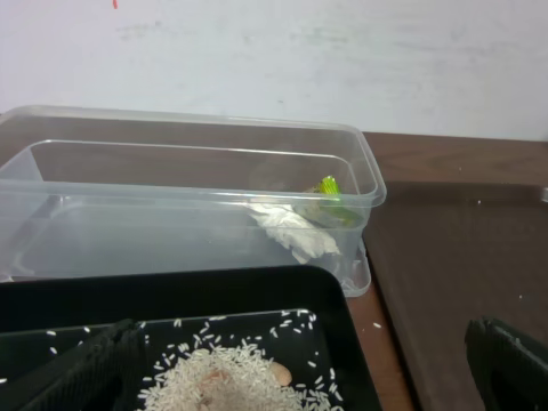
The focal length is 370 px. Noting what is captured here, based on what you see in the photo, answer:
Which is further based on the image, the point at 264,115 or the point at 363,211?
the point at 264,115

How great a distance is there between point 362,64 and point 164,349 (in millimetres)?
462

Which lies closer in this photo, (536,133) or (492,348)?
(492,348)

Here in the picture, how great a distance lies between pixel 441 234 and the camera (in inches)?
14.95

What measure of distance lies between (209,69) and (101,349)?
20.43 inches

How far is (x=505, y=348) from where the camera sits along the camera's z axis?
0.247ft

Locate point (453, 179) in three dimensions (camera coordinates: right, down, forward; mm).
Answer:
(243, -35, 481)

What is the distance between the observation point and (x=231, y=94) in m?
0.562

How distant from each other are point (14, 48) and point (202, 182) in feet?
1.193

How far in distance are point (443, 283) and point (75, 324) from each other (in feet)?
0.973

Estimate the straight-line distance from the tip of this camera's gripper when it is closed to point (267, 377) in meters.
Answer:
0.169

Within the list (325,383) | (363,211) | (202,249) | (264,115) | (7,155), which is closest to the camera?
(325,383)

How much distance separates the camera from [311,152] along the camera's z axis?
0.366 meters

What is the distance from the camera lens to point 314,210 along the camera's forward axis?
262 millimetres

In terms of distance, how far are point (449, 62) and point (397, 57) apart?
0.081 m

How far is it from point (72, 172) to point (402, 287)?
0.331 metres

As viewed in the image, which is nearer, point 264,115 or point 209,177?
point 209,177

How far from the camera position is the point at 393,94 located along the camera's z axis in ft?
1.844

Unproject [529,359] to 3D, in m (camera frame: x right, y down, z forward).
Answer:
(0.049, 0.030, 0.067)

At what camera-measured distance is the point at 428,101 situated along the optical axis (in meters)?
0.568

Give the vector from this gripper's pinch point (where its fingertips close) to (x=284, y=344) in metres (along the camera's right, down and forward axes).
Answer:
(0.001, 0.066, 0.171)

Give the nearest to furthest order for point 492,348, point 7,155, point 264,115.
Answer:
point 492,348, point 7,155, point 264,115

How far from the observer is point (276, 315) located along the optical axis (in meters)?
0.287

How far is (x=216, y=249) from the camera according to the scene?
0.284 m

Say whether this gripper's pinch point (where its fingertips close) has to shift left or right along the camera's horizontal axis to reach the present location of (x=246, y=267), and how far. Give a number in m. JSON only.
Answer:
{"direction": "left", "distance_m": 0.028}

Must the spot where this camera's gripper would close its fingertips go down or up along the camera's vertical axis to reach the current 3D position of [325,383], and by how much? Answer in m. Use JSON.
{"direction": "down", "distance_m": 0.084}

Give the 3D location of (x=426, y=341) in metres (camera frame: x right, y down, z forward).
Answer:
(0.115, 0.103, 0.271)
